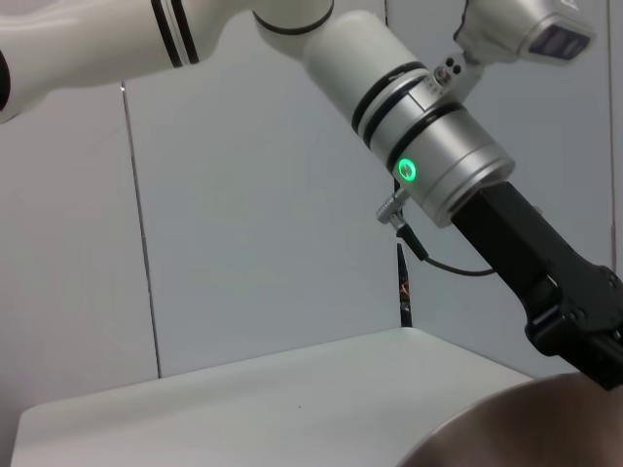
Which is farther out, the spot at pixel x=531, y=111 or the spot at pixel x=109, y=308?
The spot at pixel x=109, y=308.
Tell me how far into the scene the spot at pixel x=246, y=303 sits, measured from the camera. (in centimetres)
88.4 cm.
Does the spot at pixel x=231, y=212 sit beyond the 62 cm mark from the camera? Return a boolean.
True
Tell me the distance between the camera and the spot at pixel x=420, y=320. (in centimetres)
98.1 cm.
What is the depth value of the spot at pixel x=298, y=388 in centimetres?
77.2 cm.
